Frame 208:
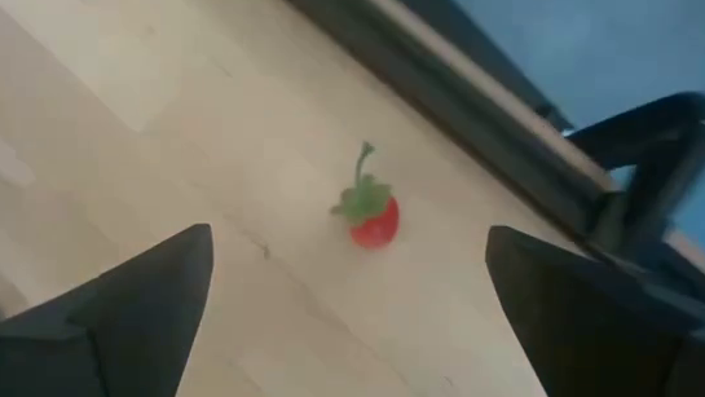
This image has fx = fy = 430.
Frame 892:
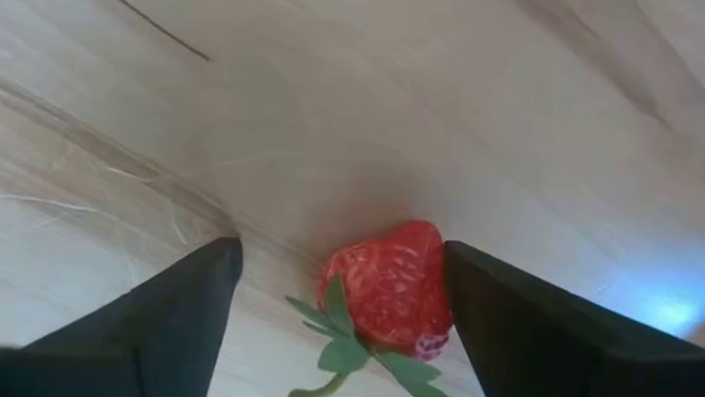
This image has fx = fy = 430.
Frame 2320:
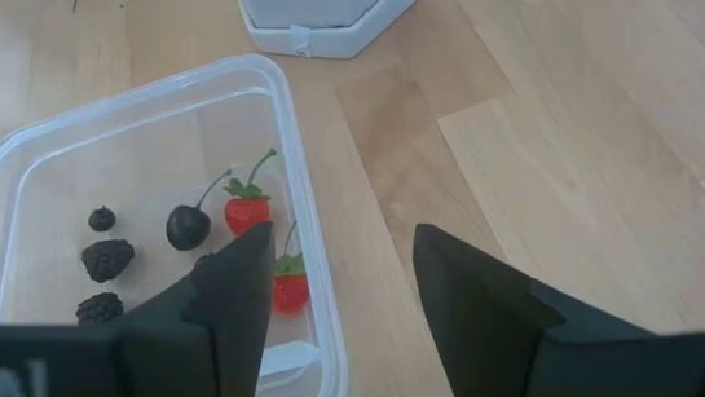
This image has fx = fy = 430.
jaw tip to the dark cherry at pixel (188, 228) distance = 5.3 inches
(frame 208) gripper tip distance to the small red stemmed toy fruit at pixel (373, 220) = 3.1 inches
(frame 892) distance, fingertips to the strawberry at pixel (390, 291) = 0.6 inches
